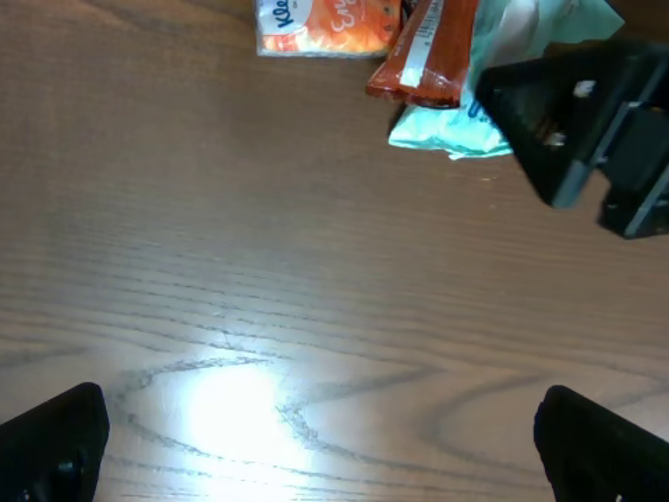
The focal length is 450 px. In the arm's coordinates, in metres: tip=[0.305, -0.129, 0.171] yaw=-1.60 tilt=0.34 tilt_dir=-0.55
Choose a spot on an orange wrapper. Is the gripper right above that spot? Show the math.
Orange wrapper: pixel (340, 28)
Where the gripper would land: (265, 258)
Error right in the picture ≈ 0.035 m
Error up in the picture ≈ 0.122 m
Picture right, in the arm's axes = (cos(yaw), sin(yaw)) = (cos(-1.60), sin(-1.60)) = (-0.029, -1.000)
Picture up, in the arm's axes = (-sin(yaw), cos(yaw)) = (1.000, -0.029)
Move = error right × picture right + error up × picture up = 0.035 × (-0.029, -1.000) + 0.122 × (1.000, -0.029) = (0.121, -0.039) m
Target = tip + move = (0.305, -0.129) + (0.121, -0.039) = (0.426, -0.168) m
Distance to move = √(0.121² + (-0.039)²) = 0.127 m
Lined up (within 0.02 m)? 0.127 ≥ 0.02, so no
